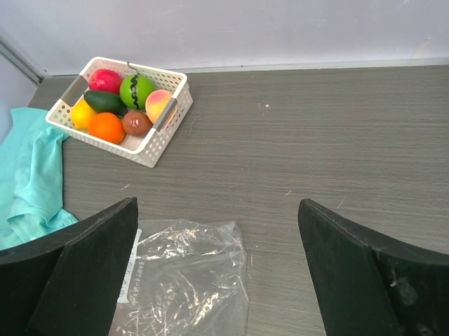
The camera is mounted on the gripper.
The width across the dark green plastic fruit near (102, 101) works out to 4.6 centimetres.
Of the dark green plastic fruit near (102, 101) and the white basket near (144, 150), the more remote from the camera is the dark green plastic fruit.
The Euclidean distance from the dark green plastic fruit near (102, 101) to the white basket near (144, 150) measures 19.6 centimetres.
